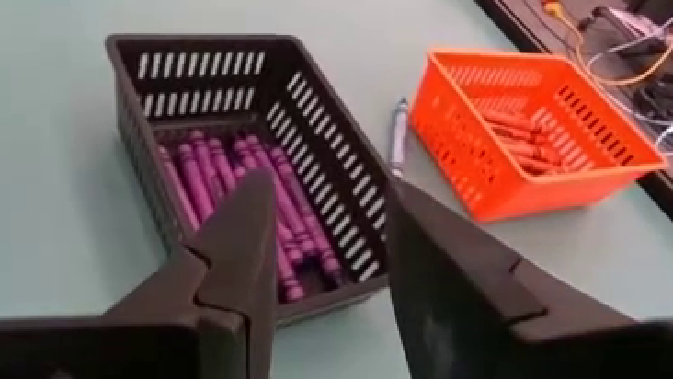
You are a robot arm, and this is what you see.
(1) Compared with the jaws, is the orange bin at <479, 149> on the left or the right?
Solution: right
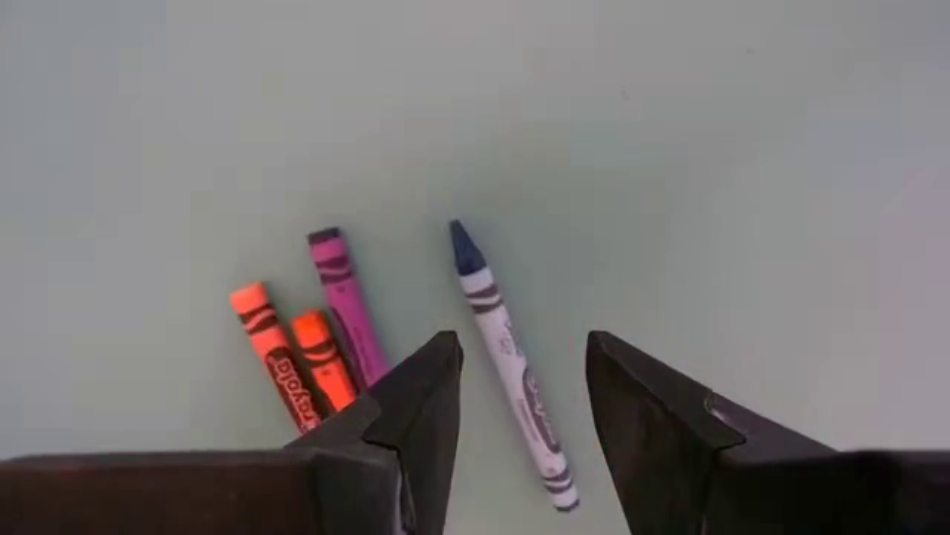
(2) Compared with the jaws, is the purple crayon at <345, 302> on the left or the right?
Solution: left
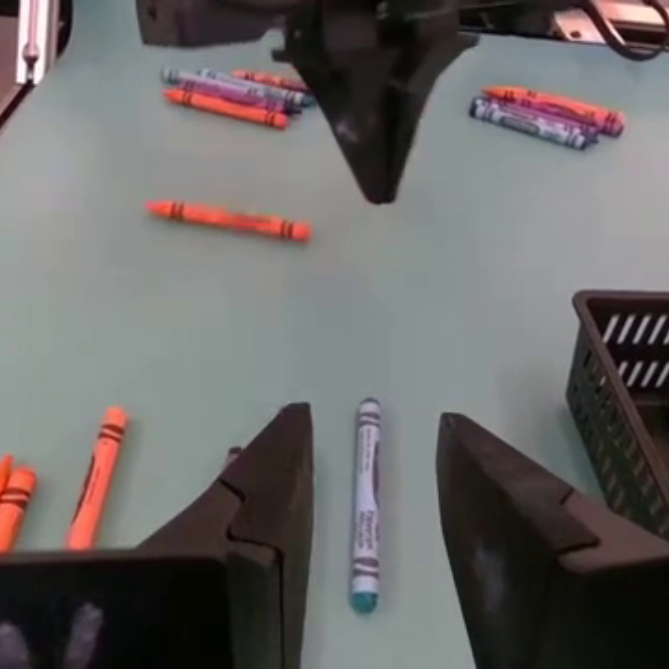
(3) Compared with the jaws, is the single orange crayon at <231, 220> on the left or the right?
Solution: left
